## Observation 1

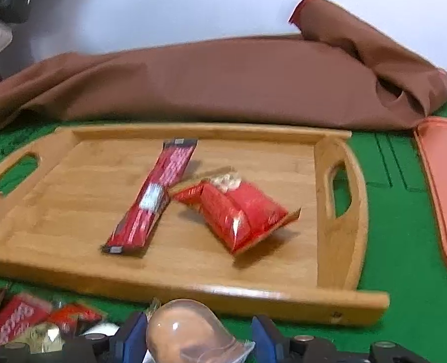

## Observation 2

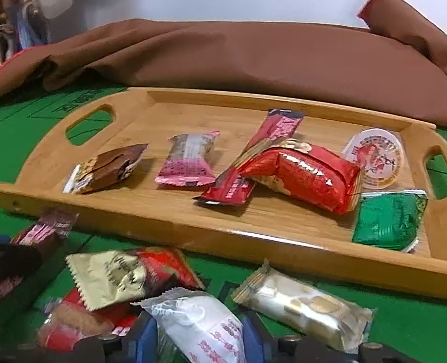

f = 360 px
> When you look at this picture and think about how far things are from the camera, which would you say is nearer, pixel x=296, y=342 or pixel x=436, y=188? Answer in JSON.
{"value": "pixel x=296, y=342"}
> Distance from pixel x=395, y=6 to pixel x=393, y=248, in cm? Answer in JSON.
{"value_cm": 60.2}
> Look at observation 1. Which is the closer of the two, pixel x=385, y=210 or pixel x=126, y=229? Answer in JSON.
{"value": "pixel x=126, y=229"}
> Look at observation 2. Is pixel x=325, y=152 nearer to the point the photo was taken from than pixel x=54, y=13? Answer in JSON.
{"value": true}
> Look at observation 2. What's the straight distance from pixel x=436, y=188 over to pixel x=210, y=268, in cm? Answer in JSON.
{"value_cm": 21.9}
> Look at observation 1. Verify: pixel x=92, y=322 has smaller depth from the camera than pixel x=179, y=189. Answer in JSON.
{"value": true}
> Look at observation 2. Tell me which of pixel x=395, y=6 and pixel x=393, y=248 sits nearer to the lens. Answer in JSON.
{"value": "pixel x=393, y=248"}
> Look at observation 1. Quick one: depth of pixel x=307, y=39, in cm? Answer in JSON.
{"value_cm": 72.0}
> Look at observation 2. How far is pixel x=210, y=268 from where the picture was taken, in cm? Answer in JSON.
{"value_cm": 22.2}
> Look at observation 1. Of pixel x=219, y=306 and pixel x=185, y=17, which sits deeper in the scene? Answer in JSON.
{"value": "pixel x=185, y=17"}
